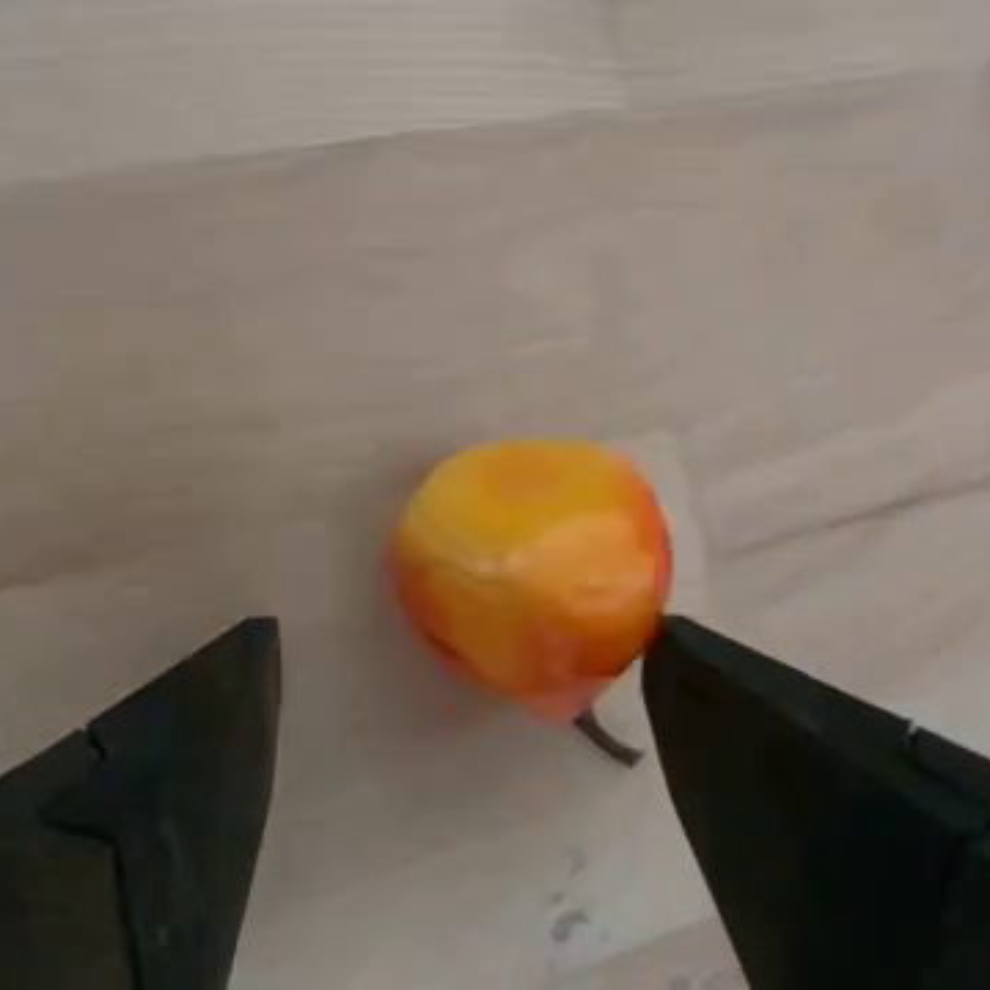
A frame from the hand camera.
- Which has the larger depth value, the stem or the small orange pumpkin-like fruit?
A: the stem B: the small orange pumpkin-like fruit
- A
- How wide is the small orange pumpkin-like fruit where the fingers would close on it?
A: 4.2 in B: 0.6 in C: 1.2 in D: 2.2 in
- C
